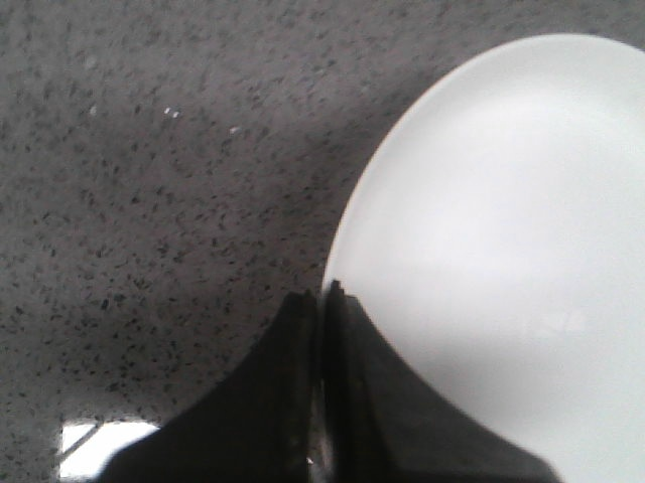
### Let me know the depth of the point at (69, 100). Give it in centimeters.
The point at (69, 100) sits about 18.4 cm away.

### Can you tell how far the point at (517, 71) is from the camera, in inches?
6.8 in or so.

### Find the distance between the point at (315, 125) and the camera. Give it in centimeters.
20.0 cm or so.

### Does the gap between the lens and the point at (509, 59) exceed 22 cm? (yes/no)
no

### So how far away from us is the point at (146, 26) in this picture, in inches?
Approximately 7.6 in.

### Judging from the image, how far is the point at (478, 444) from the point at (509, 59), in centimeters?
I'd say 14.1 cm.

